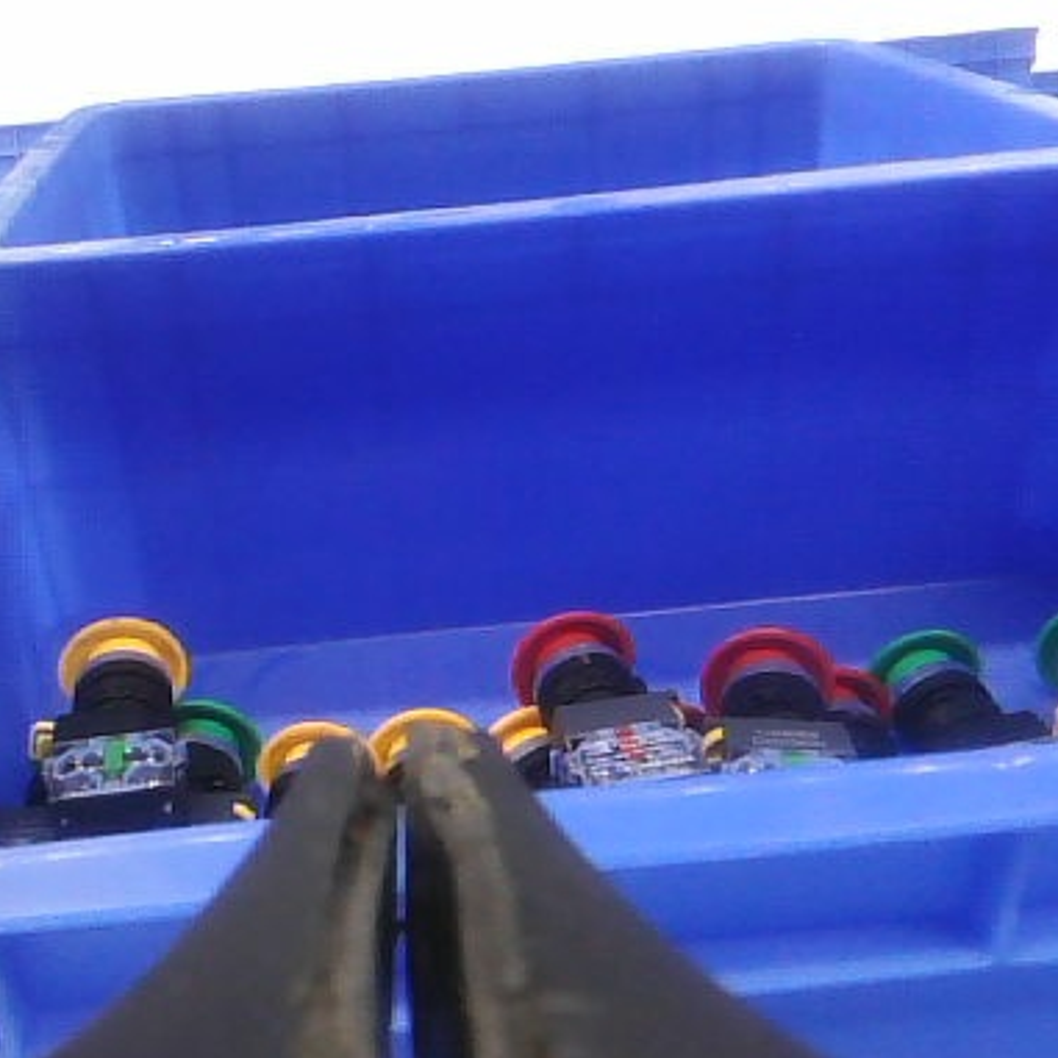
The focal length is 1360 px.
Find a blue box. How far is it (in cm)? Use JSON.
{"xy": [190, 165], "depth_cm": 76.0}
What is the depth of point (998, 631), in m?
0.492
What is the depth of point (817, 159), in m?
0.771
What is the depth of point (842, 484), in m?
0.501
